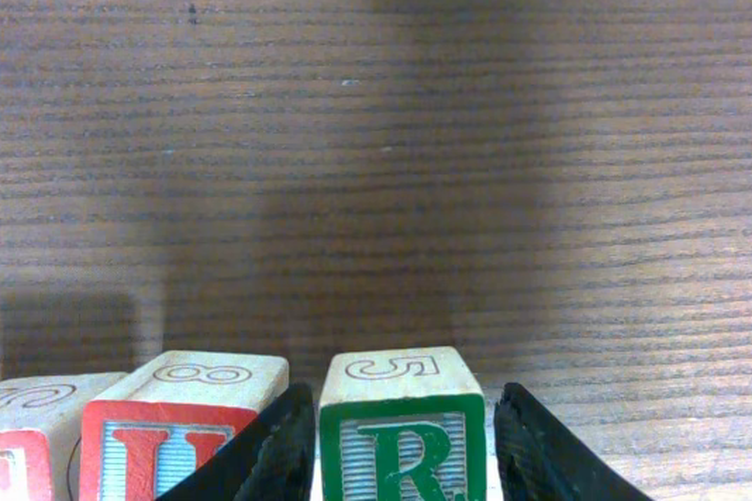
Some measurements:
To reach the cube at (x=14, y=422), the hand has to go left.
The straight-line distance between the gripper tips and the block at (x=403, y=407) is 1.7 centimeters.
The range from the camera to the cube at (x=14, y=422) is 8.0 centimeters.
